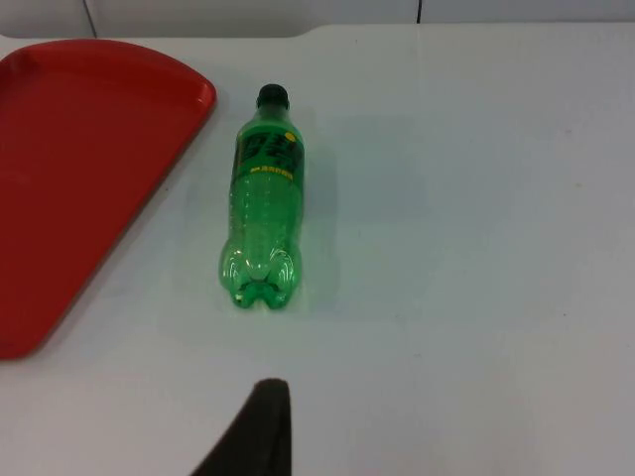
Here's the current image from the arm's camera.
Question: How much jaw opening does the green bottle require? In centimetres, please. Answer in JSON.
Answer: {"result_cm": 5.8}

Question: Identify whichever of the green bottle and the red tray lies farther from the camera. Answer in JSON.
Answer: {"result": "red tray"}

